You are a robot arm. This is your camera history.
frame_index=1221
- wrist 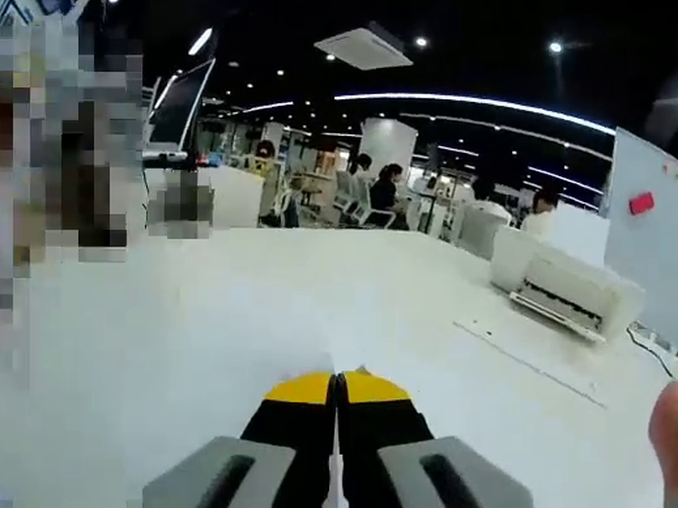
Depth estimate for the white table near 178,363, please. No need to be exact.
about 19 cm
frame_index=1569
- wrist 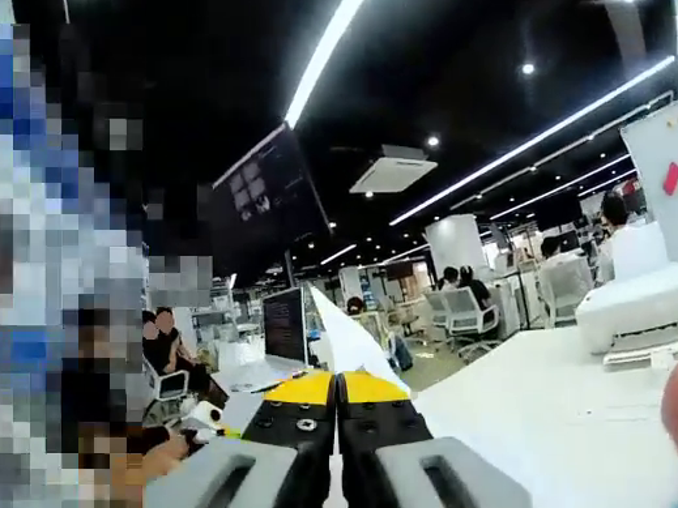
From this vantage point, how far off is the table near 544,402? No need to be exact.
about 40 cm
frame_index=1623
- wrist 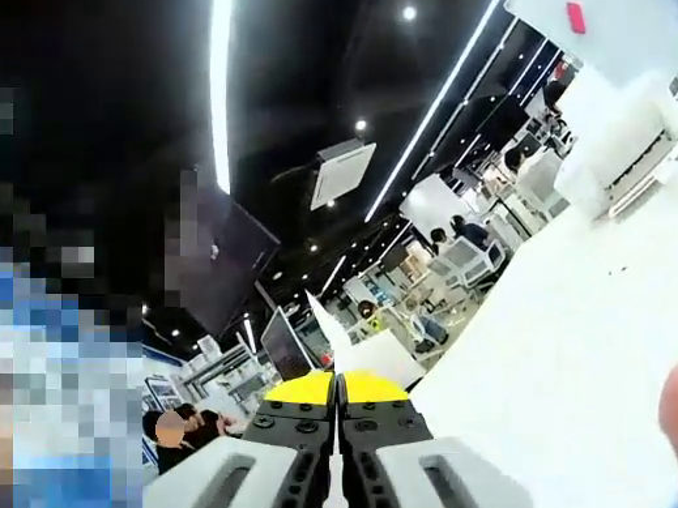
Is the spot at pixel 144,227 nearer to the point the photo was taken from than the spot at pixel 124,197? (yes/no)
no
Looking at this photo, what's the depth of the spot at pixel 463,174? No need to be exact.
about 337 cm
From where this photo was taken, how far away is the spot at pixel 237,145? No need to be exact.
about 242 cm
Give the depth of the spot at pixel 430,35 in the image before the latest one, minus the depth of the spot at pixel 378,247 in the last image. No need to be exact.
-344 cm
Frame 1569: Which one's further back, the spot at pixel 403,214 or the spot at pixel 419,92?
the spot at pixel 403,214
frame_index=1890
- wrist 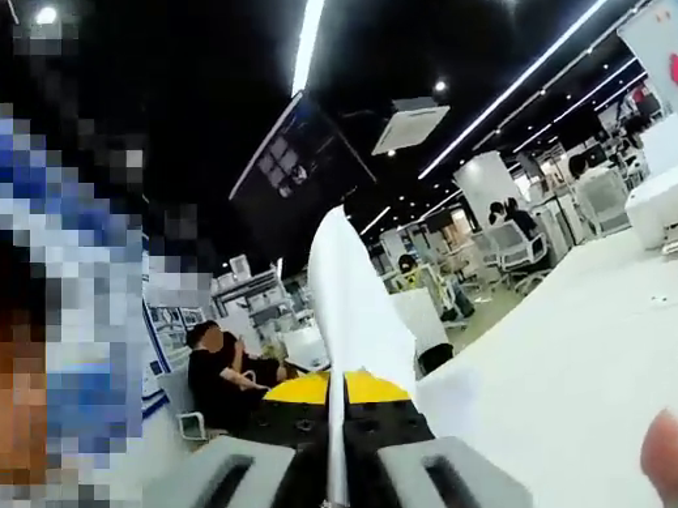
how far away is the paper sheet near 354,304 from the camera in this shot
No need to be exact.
about 15 cm
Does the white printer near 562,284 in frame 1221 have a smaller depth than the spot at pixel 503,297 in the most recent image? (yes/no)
yes
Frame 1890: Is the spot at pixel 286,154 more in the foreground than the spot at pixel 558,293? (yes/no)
no
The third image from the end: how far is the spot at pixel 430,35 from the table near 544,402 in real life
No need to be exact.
about 254 cm
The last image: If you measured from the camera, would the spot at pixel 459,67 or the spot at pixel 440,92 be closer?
the spot at pixel 459,67
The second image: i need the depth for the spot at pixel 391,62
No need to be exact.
about 198 cm
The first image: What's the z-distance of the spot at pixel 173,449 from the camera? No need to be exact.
about 11 cm
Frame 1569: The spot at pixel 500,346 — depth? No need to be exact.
about 90 cm
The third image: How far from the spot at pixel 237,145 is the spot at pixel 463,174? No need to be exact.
about 286 cm
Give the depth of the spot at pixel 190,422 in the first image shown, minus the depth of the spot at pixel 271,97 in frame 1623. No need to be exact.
-207 cm
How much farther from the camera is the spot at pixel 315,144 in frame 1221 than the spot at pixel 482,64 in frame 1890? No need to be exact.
227 cm
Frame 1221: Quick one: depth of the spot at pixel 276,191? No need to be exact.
about 258 cm
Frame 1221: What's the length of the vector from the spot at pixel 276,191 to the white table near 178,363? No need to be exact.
about 254 cm
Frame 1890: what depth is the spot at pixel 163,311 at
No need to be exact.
about 264 cm
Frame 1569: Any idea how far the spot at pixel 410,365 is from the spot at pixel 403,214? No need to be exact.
about 301 cm
